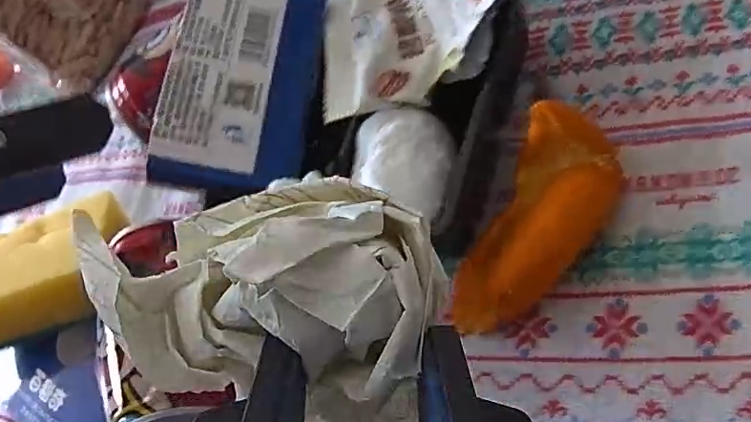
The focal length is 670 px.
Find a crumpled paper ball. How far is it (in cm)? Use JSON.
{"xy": [303, 269], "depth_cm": 11.2}
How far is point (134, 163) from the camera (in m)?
0.351
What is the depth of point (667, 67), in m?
0.220
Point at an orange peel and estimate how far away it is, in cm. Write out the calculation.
Position in the image: (542, 221)
Opposite edges: (496, 331), (591, 119)
Apparent size = √((591 - 496)² + (331 - 119)²) = 232 px
Physical size ≈ 7.3 cm
Distance from the camera = focal length × physical size / apparent size = 670 × 7.3 / 232 = 21.1 cm
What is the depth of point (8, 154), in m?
0.147
